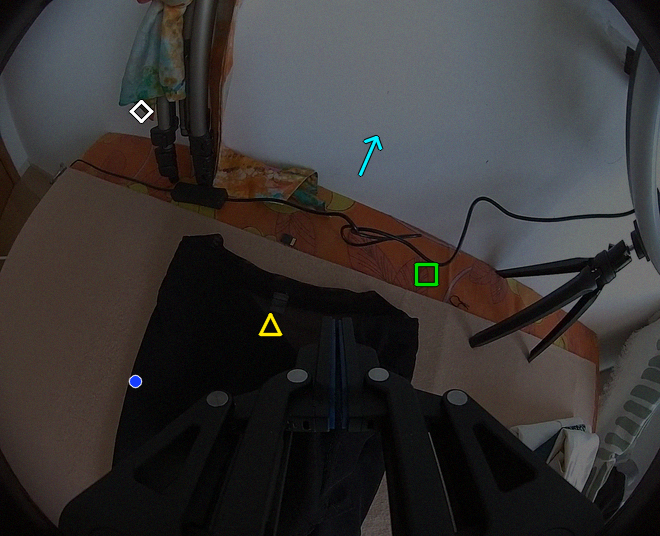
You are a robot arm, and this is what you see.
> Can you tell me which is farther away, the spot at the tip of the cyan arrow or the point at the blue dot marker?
It would be the spot at the tip of the cyan arrow.
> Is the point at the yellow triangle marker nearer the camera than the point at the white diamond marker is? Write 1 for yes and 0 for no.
1
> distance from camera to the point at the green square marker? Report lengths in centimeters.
The camera is 27.5 cm from the point at the green square marker.
